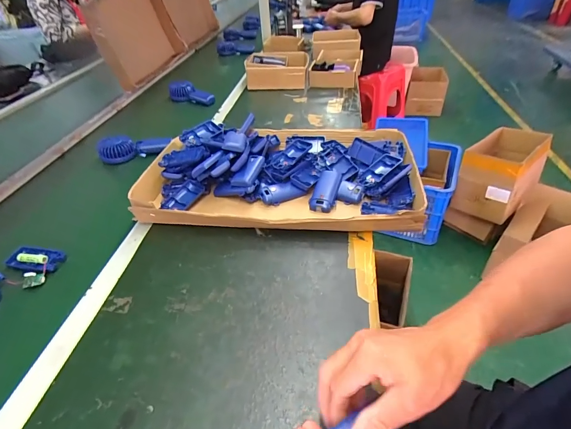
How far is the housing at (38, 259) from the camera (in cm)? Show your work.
Opposite edges: (8, 257), (63, 262)
Actual size: about 9.7 cm
Size in pixels = sqrt((63 - 8)^2 + (262 - 257)^2) = 55 px
Focal length: about 330 px
Depth = focal length * actual size / size in pixels = 330 * 9.7 / 55 = 58.2 cm
